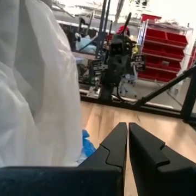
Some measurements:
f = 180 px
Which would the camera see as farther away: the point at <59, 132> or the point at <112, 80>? point at <112, 80>
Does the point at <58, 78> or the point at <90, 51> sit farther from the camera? point at <90, 51>
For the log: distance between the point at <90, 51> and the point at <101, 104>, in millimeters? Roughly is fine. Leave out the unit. 1718
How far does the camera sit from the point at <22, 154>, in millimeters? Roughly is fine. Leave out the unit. 135
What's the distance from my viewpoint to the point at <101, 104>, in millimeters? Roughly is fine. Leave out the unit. 766
